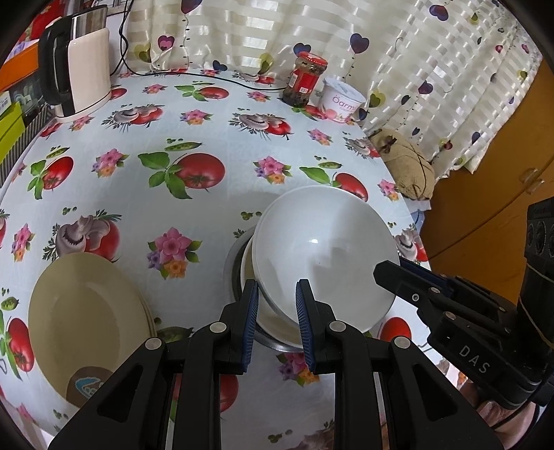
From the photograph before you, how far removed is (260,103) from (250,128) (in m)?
0.113

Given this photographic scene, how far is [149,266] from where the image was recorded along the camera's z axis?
187 mm

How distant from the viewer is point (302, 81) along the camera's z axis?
392 millimetres

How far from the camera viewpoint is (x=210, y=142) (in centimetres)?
30.1

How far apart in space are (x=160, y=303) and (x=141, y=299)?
0.028 m

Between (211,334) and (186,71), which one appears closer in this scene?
(211,334)

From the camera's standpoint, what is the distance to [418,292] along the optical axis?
0.107 metres

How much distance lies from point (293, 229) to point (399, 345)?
119 millimetres

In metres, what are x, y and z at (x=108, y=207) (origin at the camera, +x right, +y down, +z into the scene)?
(-0.201, -0.023, 0.199)

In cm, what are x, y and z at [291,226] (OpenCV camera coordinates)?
(1.1, 0.1, 16.6)

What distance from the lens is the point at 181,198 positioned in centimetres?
23.8

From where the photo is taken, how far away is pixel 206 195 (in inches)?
9.87

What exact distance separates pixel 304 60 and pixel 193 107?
24.8 centimetres

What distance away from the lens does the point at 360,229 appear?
0.566 feet

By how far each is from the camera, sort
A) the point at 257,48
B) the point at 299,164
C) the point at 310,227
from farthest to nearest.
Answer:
the point at 257,48
the point at 299,164
the point at 310,227

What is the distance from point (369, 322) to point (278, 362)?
10.3 centimetres

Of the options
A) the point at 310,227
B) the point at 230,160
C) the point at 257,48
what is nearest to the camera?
the point at 310,227

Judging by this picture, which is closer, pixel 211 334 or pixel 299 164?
pixel 211 334

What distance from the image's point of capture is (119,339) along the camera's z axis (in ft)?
0.407

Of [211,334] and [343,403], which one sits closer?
[343,403]

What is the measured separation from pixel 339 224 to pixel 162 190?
20.6cm

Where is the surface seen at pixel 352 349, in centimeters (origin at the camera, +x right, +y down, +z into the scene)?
(2.7, 4.3, 6.2)

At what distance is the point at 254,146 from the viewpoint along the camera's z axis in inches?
12.84
